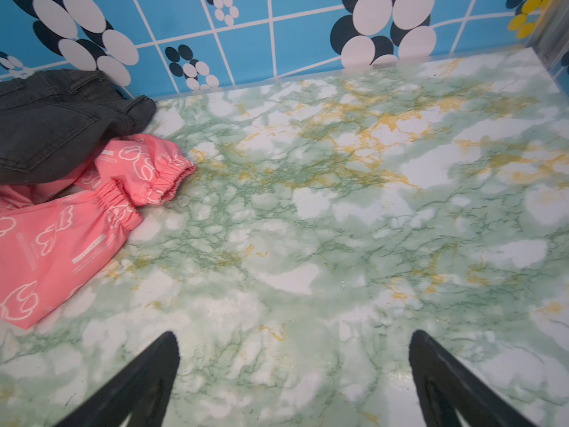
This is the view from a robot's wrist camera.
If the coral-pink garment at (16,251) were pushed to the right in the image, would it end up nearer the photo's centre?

yes

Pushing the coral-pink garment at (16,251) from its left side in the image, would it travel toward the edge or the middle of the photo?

the middle

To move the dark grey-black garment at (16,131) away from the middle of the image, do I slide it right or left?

left

